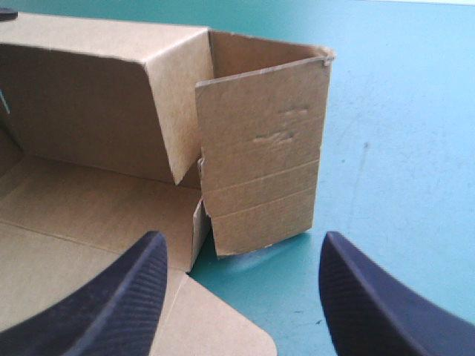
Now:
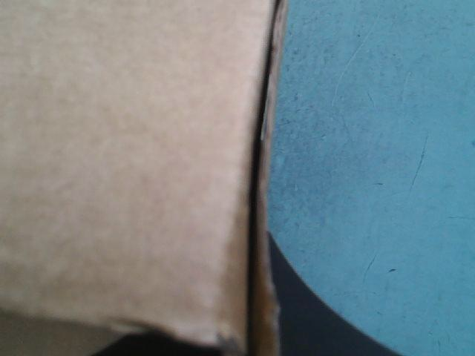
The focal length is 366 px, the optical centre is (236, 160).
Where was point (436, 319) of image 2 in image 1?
[303, 245]
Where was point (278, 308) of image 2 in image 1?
on the gripper
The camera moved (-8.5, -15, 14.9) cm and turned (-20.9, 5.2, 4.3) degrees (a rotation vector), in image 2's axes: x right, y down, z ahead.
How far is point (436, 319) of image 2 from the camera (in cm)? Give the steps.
In image 1: (303, 245)
Lens distortion: small
Corrected for the turn = (303, 245) rotated by (20.9, -5.2, -4.3) degrees = (269, 106)
Disparity in y = 106 − 319 = -213 px
Pixels from centre = 106 − 160 = -54 px
Depth = (focal length × move down − pixels from centre × move ahead) / disparity = (366 × (-15) − (-54) × 14.9) / (-213) = (-5490 − (-804.6)) / (-213) = -4685.4 / (-213) = 22.0 cm
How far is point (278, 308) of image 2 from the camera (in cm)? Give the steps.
In image 1: it moves with the camera, so can't triangulate
Depth by eye ≈ 7.7 cm
